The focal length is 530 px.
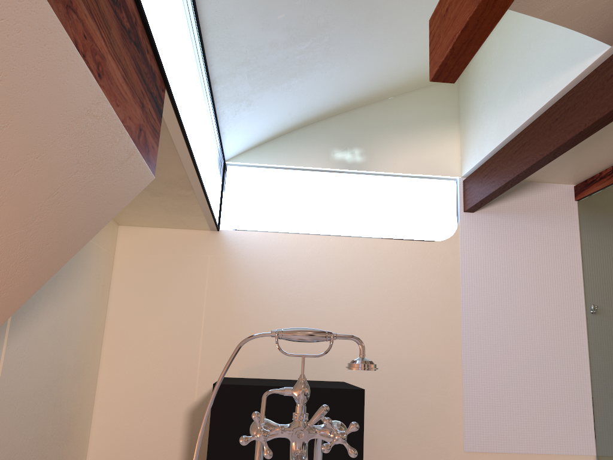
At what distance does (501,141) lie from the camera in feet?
12.7

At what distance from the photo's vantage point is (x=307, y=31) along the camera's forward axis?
3.22 meters

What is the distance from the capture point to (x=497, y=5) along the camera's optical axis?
5.46 feet

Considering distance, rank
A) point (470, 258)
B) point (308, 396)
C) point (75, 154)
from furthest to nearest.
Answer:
point (470, 258) → point (75, 154) → point (308, 396)

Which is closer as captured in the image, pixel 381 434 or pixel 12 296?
pixel 12 296

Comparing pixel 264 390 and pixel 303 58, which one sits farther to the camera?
pixel 303 58

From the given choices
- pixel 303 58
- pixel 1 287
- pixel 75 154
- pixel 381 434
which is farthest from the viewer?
pixel 381 434

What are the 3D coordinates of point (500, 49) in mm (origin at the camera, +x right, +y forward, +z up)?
(1475, 4039, 1536)

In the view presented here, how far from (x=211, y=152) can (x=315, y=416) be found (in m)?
3.05

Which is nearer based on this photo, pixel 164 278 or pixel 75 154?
pixel 75 154

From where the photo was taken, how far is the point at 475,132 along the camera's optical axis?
4389 mm

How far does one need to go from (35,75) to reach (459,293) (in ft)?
12.7

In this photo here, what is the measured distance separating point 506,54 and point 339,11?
1.49 m

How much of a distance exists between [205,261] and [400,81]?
2233mm

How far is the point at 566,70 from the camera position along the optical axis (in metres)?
3.08

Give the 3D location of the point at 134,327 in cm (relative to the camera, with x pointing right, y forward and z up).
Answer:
(-134, 412, -59)

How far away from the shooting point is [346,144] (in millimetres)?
4636

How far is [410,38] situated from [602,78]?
150 cm

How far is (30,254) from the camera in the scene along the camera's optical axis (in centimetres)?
155

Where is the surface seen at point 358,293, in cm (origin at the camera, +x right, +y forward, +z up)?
(42, 433, -34)

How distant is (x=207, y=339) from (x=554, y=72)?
9.96 feet

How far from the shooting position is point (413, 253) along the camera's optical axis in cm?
444

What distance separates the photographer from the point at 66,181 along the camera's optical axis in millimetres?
1425
